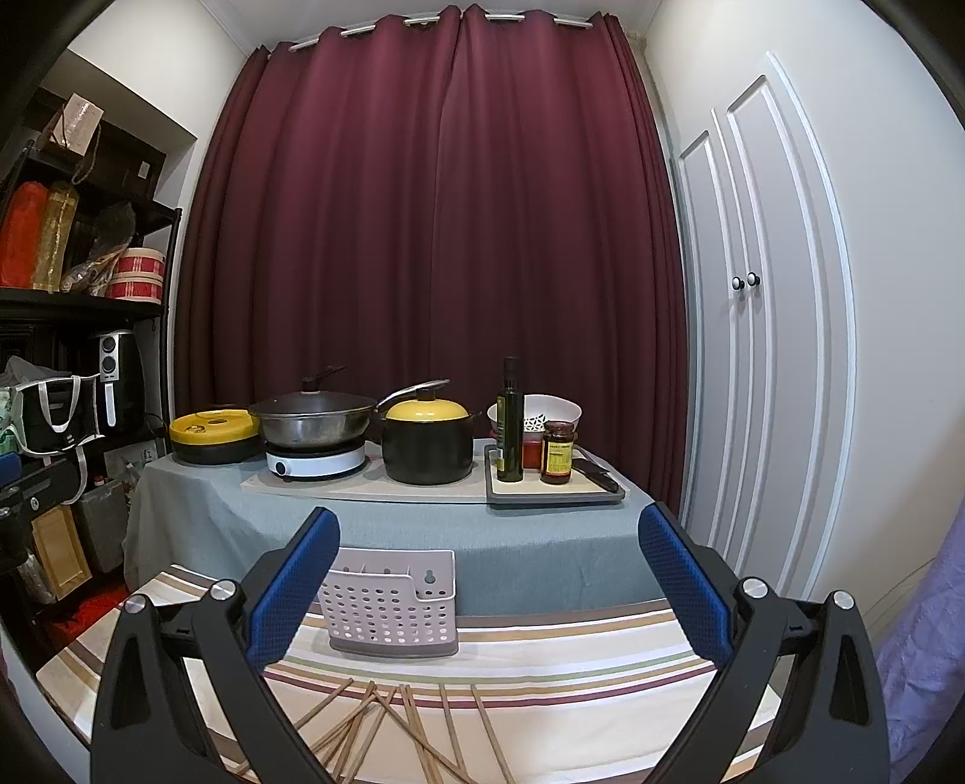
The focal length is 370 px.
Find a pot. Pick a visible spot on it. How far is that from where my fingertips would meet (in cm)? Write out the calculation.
Where the fingertips would meet: at (490, 509), depth ≈ 12.9 cm
Pot: at (427, 433), depth ≈ 78.4 cm
Forward = object depth - fingertip depth = 78.4 - 12.9 = 65.5 cm
Right of the fingertips ≈ -12.9 cm
Down from the fingertips ≈ 2.0 cm
Total distance = √(forward² + right² + down²) = √(65.5² + (-12.9)² + 2.0²) = 66.8 cm
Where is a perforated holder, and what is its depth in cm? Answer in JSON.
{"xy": [386, 602], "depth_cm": 41.1}
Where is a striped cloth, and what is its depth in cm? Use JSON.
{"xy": [584, 695], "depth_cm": 34.7}
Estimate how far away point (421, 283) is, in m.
1.124
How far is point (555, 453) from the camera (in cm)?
77.0
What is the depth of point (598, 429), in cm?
116.0
